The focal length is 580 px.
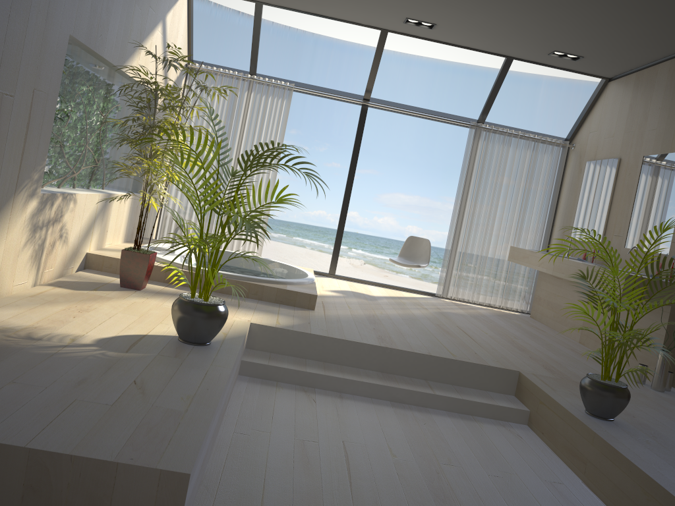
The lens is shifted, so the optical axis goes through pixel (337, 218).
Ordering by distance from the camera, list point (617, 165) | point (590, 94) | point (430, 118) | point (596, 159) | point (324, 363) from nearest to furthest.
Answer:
point (324, 363) < point (617, 165) < point (596, 159) < point (430, 118) < point (590, 94)

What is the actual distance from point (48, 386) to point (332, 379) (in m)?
1.79

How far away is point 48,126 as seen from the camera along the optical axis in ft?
11.3

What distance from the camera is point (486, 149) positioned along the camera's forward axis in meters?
6.78

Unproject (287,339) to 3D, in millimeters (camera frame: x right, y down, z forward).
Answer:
(-330, 797, 3822)

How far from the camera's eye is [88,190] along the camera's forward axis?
4418mm

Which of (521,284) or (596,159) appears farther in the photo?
(521,284)

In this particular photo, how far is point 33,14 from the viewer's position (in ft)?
9.92

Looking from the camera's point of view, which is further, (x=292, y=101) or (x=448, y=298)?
(x=292, y=101)

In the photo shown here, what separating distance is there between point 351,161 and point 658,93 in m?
3.17

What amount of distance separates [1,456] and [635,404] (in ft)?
11.4

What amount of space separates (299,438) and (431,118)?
478 centimetres

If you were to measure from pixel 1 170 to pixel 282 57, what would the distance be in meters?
14.3

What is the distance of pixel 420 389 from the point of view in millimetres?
3667

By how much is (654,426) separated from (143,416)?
2742 millimetres

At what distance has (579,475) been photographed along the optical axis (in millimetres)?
2988

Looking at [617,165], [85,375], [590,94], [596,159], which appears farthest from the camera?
[590,94]

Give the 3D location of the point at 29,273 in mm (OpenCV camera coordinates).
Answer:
(-1887, 338, 3581)

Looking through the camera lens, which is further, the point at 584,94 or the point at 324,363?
the point at 584,94

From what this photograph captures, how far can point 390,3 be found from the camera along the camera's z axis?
5.33 m

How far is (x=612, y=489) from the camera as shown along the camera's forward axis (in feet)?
8.85

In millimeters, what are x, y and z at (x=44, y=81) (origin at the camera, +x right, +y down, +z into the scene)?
(-1651, -770, 3287)

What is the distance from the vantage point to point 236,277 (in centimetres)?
463
